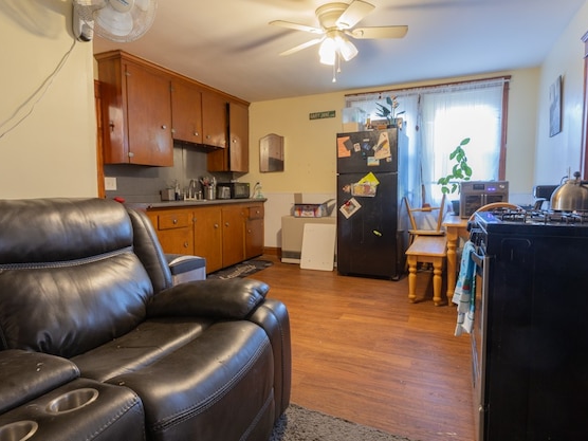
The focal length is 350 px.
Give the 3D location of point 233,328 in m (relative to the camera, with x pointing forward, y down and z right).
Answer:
(1.26, 0.39, -0.22)

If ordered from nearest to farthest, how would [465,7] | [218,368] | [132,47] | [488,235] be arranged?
[218,368] < [488,235] < [465,7] < [132,47]

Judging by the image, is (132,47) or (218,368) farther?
(132,47)

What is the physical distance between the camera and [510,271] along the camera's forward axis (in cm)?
120

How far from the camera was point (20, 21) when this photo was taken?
5.31ft

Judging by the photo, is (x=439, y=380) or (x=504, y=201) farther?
(x=504, y=201)

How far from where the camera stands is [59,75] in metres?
1.78

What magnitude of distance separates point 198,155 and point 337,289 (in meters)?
2.56

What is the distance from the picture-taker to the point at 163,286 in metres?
1.69

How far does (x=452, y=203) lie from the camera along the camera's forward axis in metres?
4.14

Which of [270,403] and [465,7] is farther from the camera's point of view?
[465,7]

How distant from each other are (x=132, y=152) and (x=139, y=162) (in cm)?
11

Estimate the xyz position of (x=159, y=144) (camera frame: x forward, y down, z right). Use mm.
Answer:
(3625, -790, -1401)

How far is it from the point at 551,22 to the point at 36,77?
11.6ft

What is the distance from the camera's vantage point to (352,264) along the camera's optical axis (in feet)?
13.1

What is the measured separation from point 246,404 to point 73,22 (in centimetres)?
205

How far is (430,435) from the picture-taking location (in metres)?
1.46

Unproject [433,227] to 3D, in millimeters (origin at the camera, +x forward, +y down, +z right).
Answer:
(4294, 88, 1656)

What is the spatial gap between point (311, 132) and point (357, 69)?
4.13 feet

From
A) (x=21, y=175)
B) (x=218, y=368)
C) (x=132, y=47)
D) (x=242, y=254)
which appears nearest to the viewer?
(x=218, y=368)

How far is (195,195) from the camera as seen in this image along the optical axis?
4553mm

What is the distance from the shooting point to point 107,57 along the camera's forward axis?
3.22 meters

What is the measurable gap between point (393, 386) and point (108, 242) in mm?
1533
